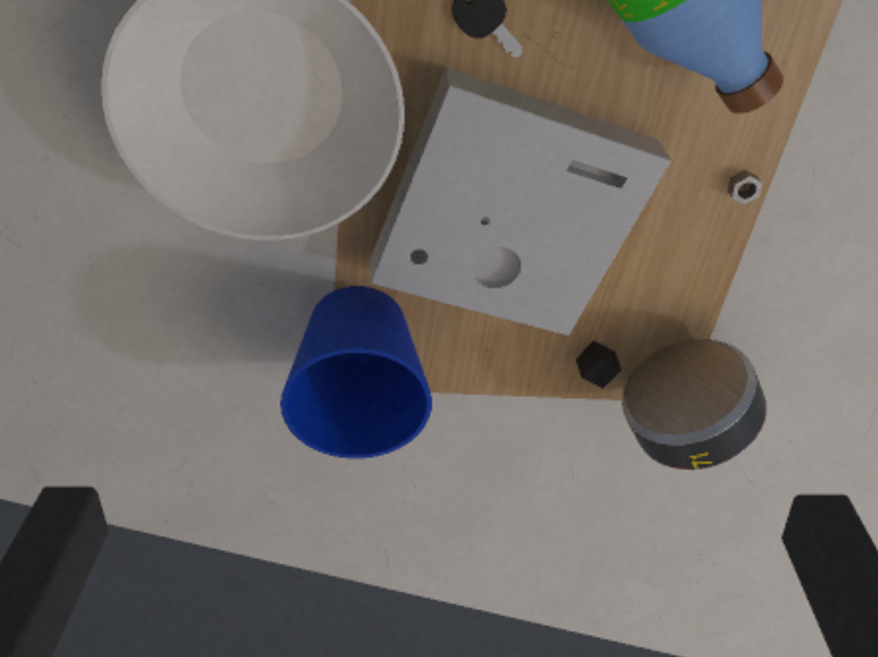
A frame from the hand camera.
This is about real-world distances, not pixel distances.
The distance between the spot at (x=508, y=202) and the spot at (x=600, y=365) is 14.5 centimetres.
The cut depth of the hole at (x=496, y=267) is 0.7 centimetres.
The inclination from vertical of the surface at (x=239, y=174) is 50 degrees.
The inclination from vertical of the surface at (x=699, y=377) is 0 degrees.
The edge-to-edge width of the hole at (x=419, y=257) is 1.0 centimetres.
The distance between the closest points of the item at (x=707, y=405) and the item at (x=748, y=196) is 9.5 centimetres.
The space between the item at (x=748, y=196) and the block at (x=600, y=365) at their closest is 12.9 centimetres.
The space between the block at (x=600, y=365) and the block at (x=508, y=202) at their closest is 3.5 centimetres.
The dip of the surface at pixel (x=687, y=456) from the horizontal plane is 23 degrees.
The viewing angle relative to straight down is 39 degrees.
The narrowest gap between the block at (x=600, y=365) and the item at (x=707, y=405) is 0.9 centimetres.
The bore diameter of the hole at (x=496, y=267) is 2.9 centimetres.
